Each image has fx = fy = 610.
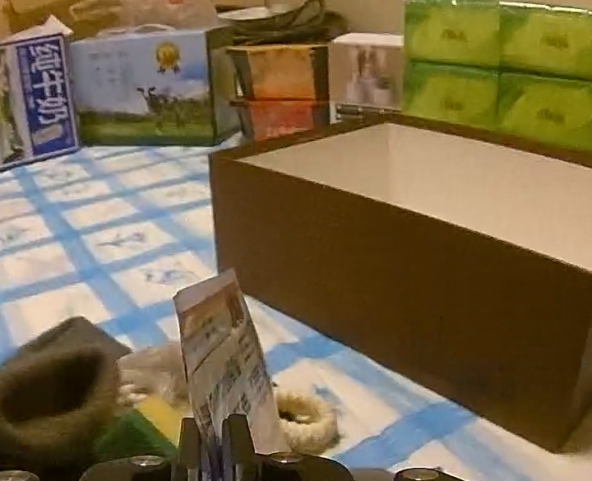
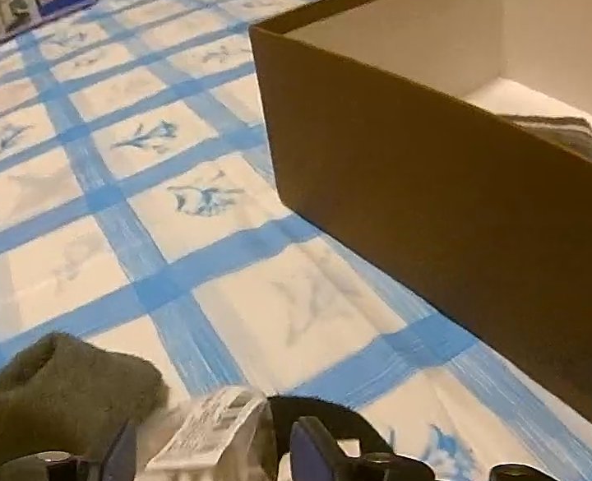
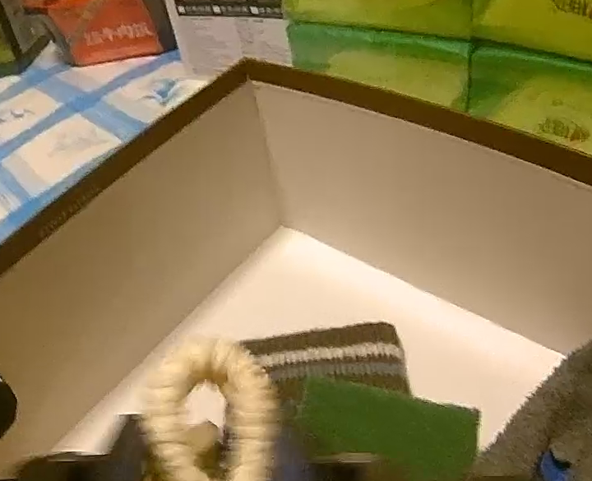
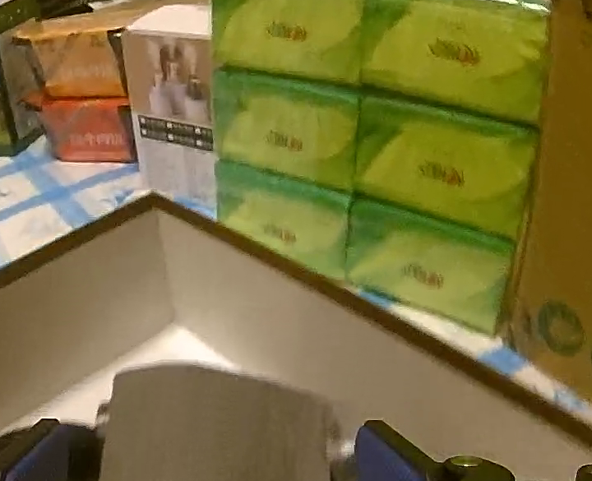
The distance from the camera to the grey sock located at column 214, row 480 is 28 centimetres.
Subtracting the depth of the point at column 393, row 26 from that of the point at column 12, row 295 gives -6 centimetres.
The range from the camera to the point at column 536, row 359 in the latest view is 43 centimetres.
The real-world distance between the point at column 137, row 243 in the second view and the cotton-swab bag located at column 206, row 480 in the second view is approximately 22 centimetres.
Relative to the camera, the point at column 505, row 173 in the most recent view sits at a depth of 40 centimetres.
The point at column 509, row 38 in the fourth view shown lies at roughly 36 centimetres from the camera.
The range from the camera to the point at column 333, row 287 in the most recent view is 32 centimetres.
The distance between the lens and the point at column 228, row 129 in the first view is 109 centimetres.
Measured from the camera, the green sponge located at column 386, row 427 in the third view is 22 centimetres away.
